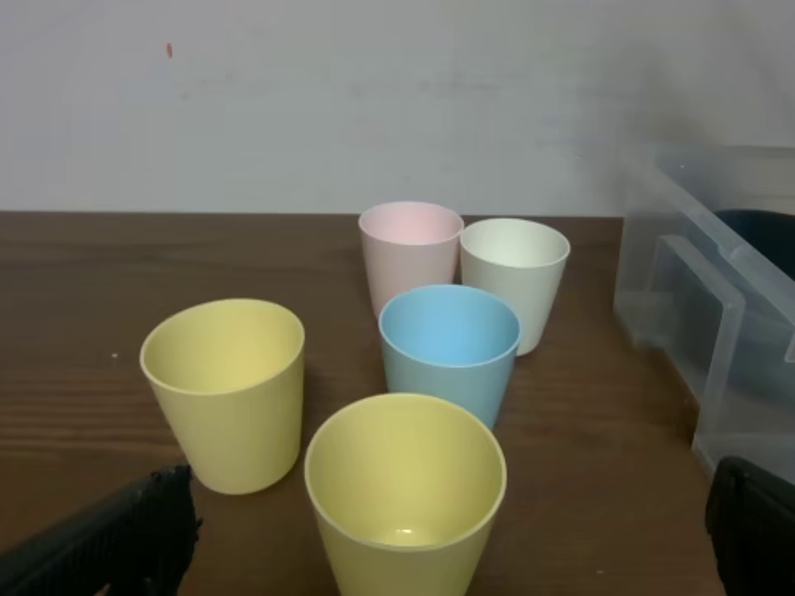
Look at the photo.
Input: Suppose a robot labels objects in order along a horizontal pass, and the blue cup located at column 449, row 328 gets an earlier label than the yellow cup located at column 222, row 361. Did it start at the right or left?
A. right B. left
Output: A.
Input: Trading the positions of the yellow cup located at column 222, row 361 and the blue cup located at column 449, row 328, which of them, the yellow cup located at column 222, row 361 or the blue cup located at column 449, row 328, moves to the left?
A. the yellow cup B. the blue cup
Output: B.
